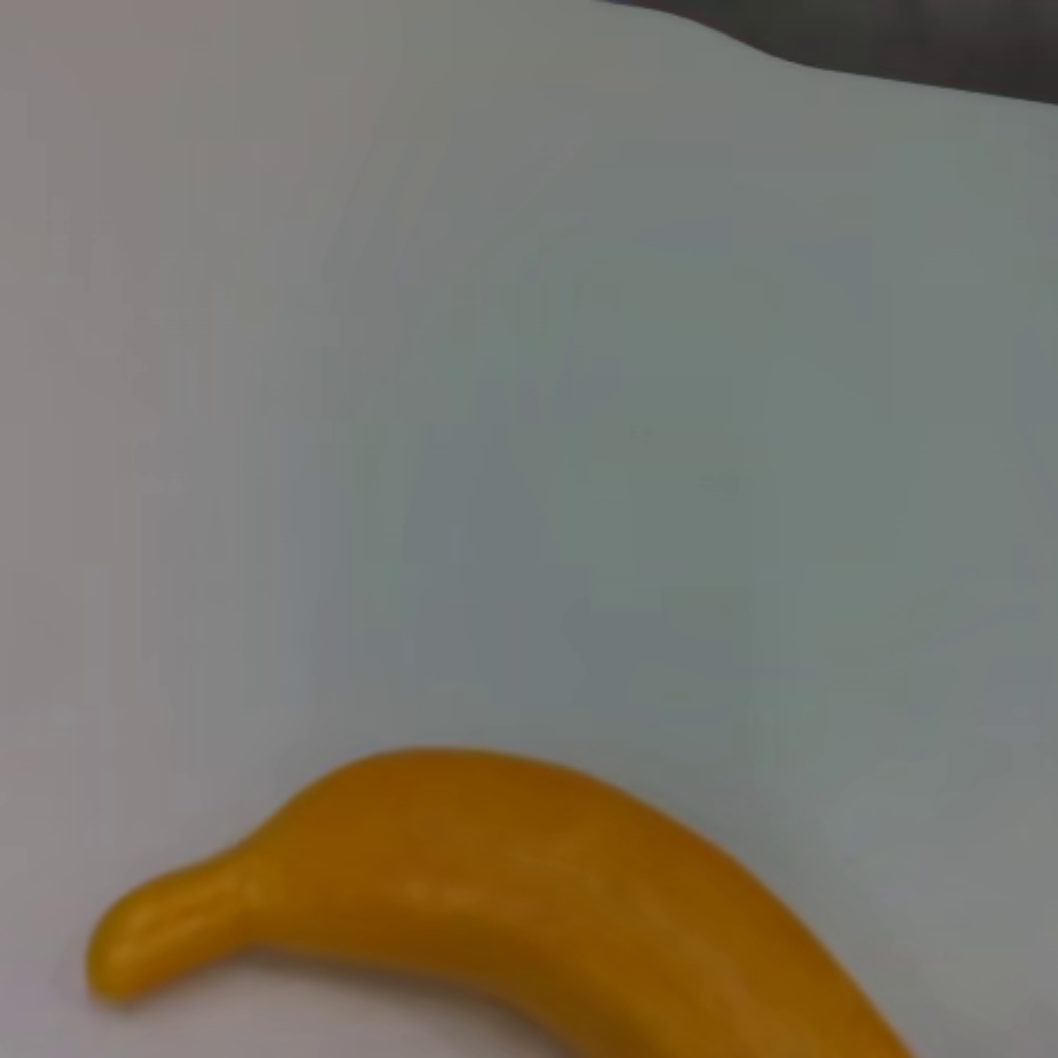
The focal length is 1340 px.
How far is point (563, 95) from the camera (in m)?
0.427
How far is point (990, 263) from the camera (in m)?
0.392
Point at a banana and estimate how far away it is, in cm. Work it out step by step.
Pixel: (514, 880)
Opposite edges: (498, 997), (527, 759)
Span in pixels = sqrt((527 - 498)^2 + (997 - 759)^2) = 240 px
True span: about 3.8 cm
Distance from the camera = focal length * true span / span in pixels = 1340 * 3.8 / 240 = 21.2 cm
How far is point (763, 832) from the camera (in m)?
0.249
